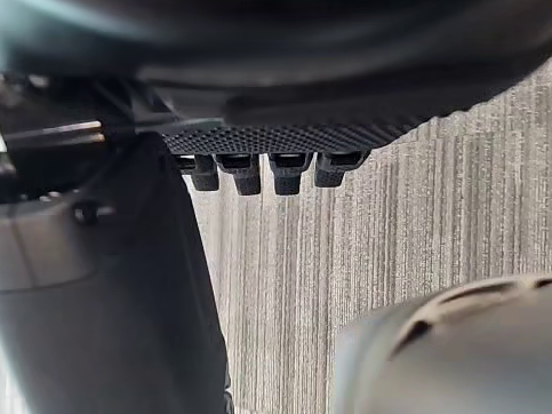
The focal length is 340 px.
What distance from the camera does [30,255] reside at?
0.042 meters

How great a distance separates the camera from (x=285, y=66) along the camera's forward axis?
44mm

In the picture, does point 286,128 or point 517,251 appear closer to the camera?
point 286,128

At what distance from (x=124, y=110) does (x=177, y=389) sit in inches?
1.73

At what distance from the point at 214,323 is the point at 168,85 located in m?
0.044

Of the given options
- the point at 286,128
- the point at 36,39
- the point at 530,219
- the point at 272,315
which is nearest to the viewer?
the point at 36,39

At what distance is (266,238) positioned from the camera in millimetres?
652

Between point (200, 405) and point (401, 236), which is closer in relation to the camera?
point (200, 405)

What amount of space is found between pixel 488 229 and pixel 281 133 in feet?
1.785

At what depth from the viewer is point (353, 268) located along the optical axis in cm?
58.1

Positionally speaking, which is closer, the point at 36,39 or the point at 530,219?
the point at 36,39

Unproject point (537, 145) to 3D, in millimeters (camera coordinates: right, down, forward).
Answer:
(362, -83, 508)

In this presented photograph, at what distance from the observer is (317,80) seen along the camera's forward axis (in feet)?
0.149

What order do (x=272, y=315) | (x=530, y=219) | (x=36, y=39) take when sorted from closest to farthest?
(x=36, y=39) → (x=530, y=219) → (x=272, y=315)

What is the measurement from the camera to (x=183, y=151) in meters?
0.068

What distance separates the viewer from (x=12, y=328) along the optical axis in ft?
0.145

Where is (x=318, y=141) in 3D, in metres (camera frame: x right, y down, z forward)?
(0.008, -0.013, 0.071)

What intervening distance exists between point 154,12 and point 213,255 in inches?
26.53

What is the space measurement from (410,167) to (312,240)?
7.76 inches

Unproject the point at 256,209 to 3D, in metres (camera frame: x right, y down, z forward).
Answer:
(-0.037, 0.006, 0.667)

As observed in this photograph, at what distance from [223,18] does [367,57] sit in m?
0.018

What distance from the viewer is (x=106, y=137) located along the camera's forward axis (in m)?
0.046

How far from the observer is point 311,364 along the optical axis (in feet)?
1.933
